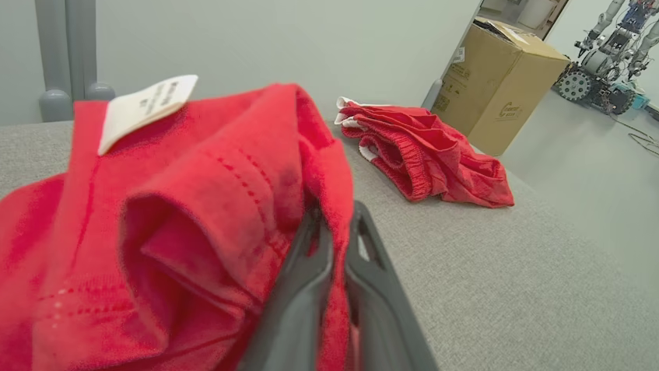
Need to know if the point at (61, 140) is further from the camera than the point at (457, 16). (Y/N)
N
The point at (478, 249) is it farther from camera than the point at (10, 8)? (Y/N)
N
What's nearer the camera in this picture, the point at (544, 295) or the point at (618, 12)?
The point at (544, 295)
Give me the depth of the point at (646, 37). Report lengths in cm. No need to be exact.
239 centimeters
